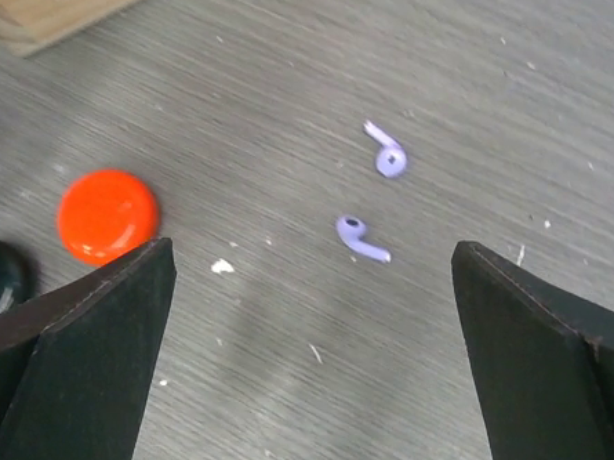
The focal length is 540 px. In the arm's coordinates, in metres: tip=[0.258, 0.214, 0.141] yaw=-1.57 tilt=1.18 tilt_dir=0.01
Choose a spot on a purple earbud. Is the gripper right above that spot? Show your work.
Purple earbud: pixel (349, 228)
Spot straight below the gripper: (319, 299)
Offset right in the picture ≈ 0.015 m
Offset up in the picture ≈ 0.033 m
Picture right, in the arm's axes = (cos(yaw), sin(yaw)) = (cos(-1.57), sin(-1.57)) = (0.001, -1.000)
Picture up, in the arm's axes = (-sin(yaw), cos(yaw)) = (1.000, 0.001)
Move = offset right × picture right + offset up × picture up = 0.015 × (0.001, -1.000) + 0.033 × (1.000, 0.001) = (0.033, -0.015) m
New position = tip + move = (0.258, 0.214) + (0.033, -0.015) = (0.291, 0.199) m
Length of the move = √(0.033² + (-0.015)²) = 0.036 m
Lined up (within 0.02 m)? 0.036 ≥ 0.02, so no
